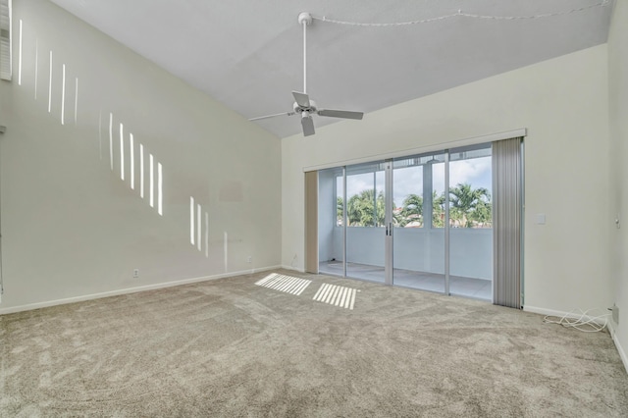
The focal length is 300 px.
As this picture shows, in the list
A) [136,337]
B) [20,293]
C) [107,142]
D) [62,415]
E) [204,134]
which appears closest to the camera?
[62,415]

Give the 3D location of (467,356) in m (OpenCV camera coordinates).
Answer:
(1.37, 1.32, 2.67)

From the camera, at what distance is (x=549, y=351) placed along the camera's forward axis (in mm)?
2760

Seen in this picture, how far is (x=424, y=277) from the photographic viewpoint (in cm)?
539

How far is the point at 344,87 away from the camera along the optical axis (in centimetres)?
487

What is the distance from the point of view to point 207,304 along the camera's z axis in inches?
169

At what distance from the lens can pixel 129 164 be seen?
16.1 feet

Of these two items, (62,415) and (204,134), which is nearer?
(62,415)

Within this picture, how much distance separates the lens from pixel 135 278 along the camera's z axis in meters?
4.95

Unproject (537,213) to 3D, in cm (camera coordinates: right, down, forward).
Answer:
(286, 6, 384)

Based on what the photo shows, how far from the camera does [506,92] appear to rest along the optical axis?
4051mm

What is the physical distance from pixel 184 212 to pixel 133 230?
89cm

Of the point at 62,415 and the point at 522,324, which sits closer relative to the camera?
the point at 62,415

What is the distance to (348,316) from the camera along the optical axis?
3775 mm

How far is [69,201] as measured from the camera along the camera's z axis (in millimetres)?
4332

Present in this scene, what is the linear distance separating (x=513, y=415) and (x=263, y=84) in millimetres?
5236

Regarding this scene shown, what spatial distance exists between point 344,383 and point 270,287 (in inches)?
126

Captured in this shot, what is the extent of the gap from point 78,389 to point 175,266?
3332mm

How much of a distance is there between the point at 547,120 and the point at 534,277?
200cm

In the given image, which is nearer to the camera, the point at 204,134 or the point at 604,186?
the point at 604,186

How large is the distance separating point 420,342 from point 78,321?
3.95m

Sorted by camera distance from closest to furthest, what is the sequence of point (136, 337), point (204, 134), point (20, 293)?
point (136, 337), point (20, 293), point (204, 134)

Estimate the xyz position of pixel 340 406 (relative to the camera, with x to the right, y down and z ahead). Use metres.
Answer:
(0.18, 1.31, 1.98)
